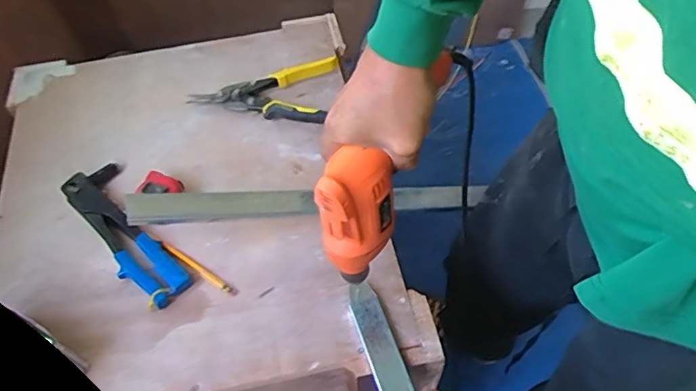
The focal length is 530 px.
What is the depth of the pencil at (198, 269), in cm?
69.2
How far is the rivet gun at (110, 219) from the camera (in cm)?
71.3
